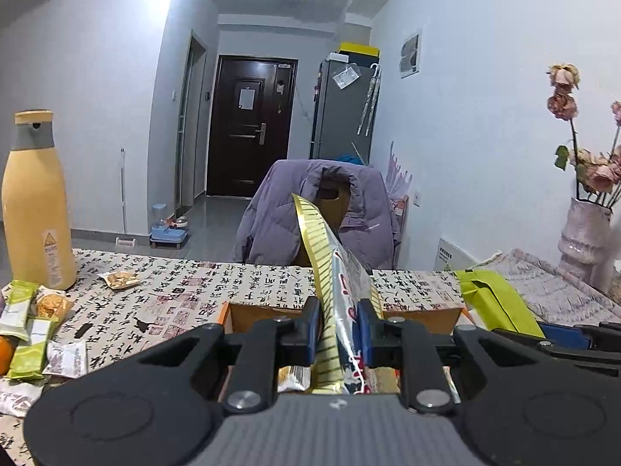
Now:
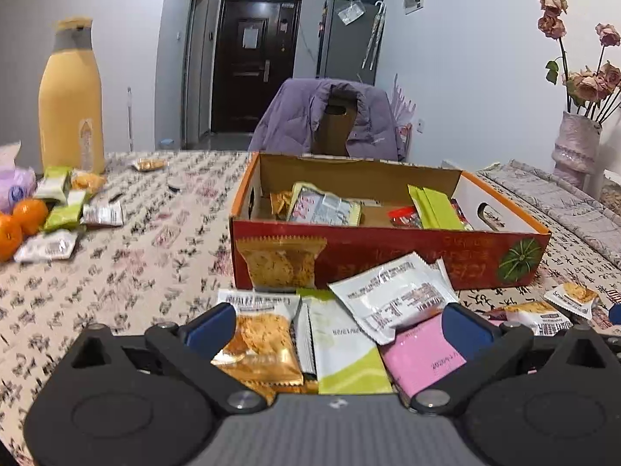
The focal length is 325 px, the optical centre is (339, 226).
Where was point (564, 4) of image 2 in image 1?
[575, 79]
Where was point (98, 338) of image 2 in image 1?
on the gripper
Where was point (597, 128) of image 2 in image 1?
[607, 215]
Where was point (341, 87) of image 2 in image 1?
[333, 170]
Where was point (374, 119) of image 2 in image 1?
[368, 204]
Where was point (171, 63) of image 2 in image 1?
[166, 125]
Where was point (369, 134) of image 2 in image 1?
[363, 221]
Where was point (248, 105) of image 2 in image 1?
[244, 168]
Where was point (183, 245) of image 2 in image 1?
hidden
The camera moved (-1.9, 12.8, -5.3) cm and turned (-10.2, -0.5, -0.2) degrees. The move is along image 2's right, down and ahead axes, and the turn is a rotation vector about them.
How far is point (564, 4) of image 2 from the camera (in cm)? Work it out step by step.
Match in image 1: (575, 79)
Lens distortion: too large to triangulate
Depth by eye ~ 49.5 cm
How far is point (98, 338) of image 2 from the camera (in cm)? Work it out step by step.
Match in image 1: it moves with the camera, so can't triangulate
Depth by eye ~ 7.1 cm
